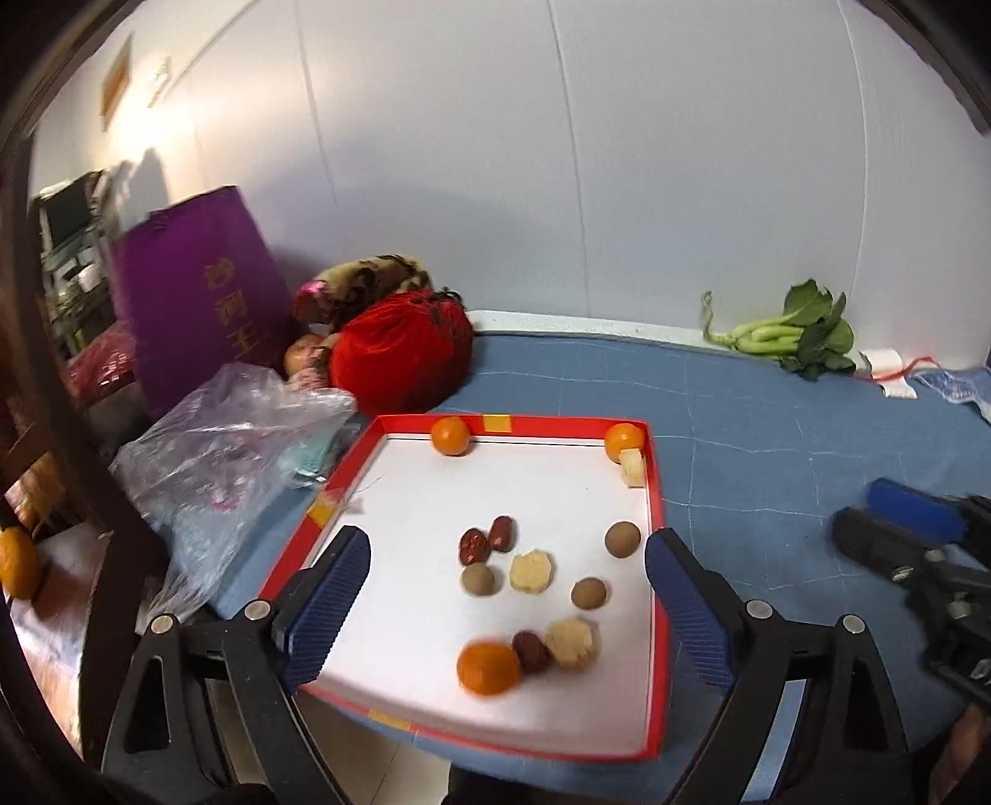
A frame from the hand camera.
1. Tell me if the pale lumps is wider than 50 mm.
no
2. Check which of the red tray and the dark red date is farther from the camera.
red tray
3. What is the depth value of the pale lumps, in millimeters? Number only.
229
